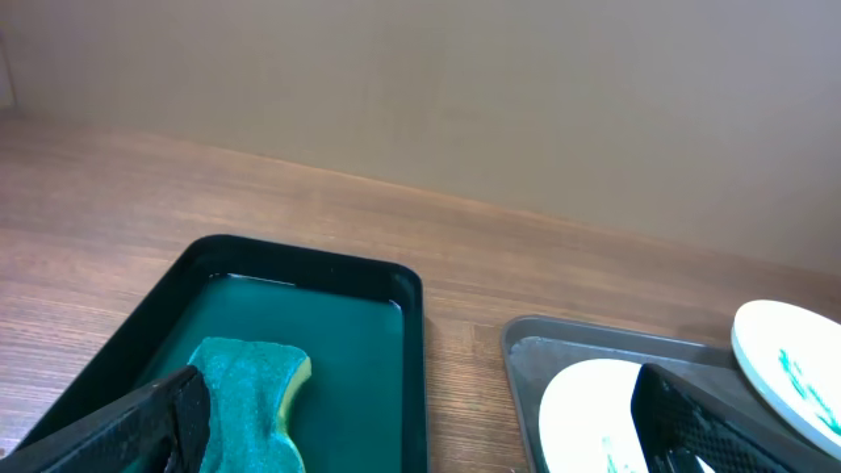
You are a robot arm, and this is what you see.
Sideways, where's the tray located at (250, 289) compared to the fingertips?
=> 14.0 cm to the left
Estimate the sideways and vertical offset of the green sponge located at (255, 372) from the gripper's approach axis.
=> 9.6 cm to the left, 10.8 cm down
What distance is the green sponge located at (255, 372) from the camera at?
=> 24.9 cm
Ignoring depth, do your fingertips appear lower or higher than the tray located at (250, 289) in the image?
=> lower
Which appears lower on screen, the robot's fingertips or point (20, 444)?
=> point (20, 444)
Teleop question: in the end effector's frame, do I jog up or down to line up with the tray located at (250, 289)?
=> down
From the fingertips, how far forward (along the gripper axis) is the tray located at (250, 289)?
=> 22.5 cm
